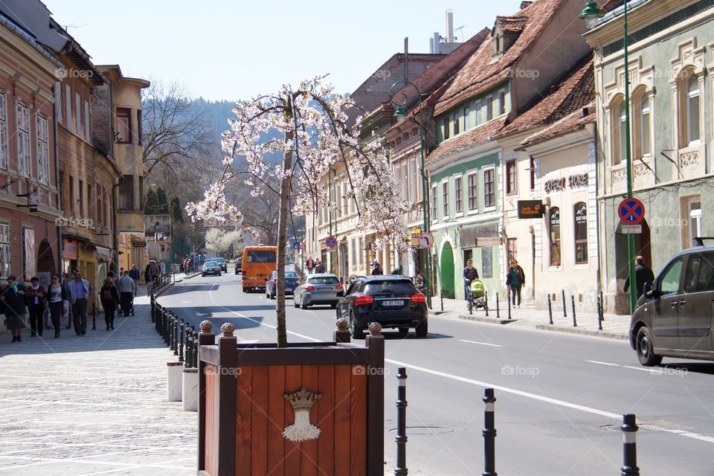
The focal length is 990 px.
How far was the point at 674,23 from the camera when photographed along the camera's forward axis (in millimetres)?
27078

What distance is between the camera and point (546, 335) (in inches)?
967

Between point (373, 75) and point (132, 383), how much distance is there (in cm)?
5824

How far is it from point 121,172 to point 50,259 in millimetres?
21847

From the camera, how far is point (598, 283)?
104ft

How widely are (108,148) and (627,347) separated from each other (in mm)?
38230

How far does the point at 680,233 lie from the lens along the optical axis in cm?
2662

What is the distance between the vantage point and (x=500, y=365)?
16.5 meters

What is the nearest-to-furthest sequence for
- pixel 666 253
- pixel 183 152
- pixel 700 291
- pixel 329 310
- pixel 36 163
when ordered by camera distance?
pixel 700 291
pixel 666 253
pixel 36 163
pixel 329 310
pixel 183 152

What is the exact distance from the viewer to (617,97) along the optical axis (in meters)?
30.5

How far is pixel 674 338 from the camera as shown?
15.0 meters

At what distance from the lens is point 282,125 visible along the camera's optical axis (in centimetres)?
859

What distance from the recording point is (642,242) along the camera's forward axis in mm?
30578

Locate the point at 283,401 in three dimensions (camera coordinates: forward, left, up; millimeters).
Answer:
(6391, 475, -1058)

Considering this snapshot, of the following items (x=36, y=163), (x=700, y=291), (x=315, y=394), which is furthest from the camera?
(x=36, y=163)

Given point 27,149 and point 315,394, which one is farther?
point 27,149

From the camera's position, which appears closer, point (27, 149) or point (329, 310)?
point (27, 149)

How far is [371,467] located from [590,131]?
2725 cm

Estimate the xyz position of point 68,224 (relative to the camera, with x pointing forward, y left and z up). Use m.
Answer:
(37.94, 11.08, 0.53)

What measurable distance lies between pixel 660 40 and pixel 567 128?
19.7 feet

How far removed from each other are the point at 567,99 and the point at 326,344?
31.4 metres

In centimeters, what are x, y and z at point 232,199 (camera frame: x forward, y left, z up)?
(942, 119, 37)
